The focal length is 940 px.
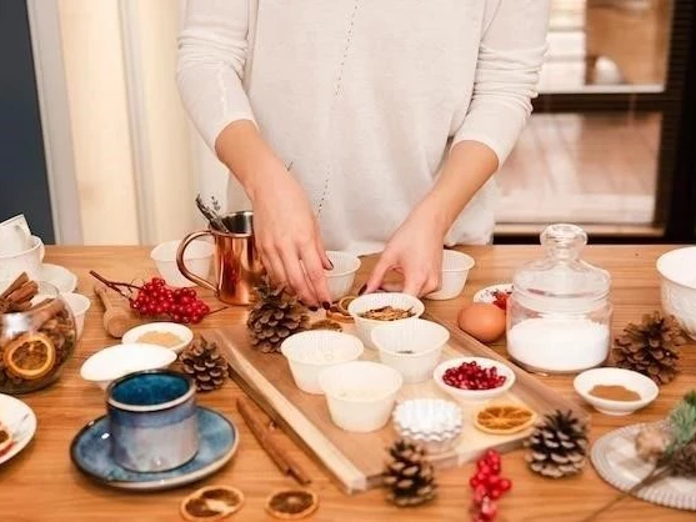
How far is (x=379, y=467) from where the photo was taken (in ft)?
3.15

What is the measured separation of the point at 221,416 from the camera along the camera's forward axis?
1056 millimetres

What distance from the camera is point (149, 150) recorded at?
10.6 feet

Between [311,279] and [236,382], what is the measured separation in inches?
8.5

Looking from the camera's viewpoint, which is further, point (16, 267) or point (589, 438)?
point (16, 267)

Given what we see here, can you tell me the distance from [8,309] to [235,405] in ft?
1.00

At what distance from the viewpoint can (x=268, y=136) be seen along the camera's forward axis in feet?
5.73

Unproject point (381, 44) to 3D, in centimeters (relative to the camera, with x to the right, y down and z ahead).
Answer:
(6, -38, 164)

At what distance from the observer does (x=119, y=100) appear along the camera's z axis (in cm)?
318

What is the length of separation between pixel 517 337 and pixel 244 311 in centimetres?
42

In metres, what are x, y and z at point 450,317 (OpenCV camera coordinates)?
(0.15, 0.08, 1.40)

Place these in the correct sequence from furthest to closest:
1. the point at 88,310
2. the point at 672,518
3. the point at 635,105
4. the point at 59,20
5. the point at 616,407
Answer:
the point at 635,105 > the point at 59,20 > the point at 88,310 > the point at 616,407 > the point at 672,518

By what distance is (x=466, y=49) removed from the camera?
1.66 m

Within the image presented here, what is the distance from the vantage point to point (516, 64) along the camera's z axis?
5.47 ft

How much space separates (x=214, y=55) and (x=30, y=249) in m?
0.46

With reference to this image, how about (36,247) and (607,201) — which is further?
(607,201)

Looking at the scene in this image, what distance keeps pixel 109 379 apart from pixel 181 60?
71 cm

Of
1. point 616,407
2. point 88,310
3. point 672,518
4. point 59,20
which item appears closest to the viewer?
point 672,518

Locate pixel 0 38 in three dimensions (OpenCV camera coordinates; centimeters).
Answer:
(-99, -63, 267)

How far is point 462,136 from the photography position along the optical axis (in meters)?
1.61

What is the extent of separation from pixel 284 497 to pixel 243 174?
651 millimetres

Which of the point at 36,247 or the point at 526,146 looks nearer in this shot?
the point at 36,247

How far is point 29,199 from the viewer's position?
112 inches
